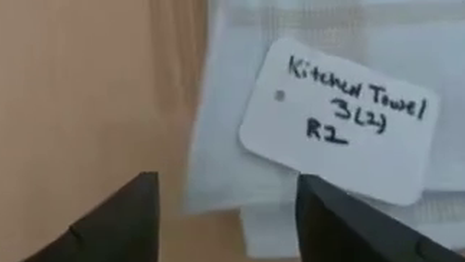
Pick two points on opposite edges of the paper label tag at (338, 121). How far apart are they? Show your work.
True span: about 5.1 cm
Edges: (253, 90), (429, 155)
Apparent span = sqrt((429 - 253)^2 + (155 - 90)^2) = 188 px
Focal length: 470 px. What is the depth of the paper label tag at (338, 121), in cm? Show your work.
Depth = focal length * true span / apparent span = 470 * 5.1 / 188 = 12.8 cm
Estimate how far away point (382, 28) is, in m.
0.134
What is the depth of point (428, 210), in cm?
12.5
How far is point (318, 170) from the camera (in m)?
0.129
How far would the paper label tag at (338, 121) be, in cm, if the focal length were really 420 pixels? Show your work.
Depth = focal length * true span / apparent span = 420 * 5.1 / 188 = 11.4 cm
